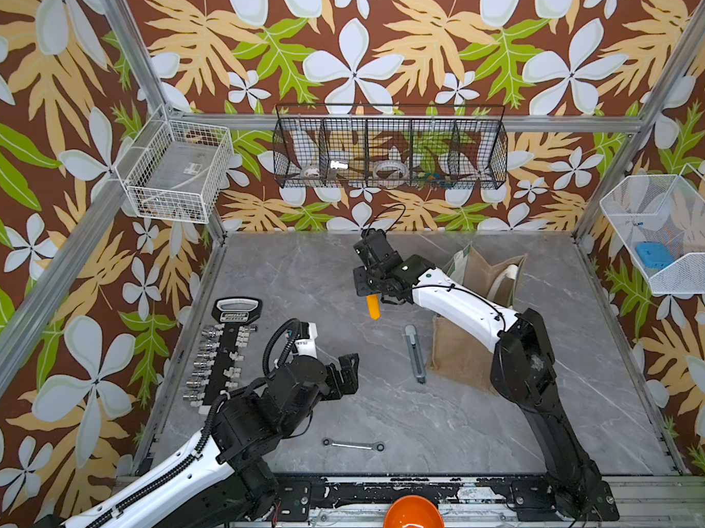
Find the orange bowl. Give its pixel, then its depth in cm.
(413, 527), 72.0 cm
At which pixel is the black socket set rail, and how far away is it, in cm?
(215, 364), 93.3 cm
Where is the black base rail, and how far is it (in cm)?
(329, 497), 76.2 cm
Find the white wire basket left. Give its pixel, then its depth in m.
(174, 170), 0.861 m
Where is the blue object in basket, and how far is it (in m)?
(652, 255), 0.824 m
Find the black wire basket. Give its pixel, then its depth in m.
(419, 147), 0.982 m
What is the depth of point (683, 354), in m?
0.83
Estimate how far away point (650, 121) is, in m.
0.93
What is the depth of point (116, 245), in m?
0.78
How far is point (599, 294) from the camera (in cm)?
113.1
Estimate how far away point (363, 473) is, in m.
0.80
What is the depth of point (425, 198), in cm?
116.8
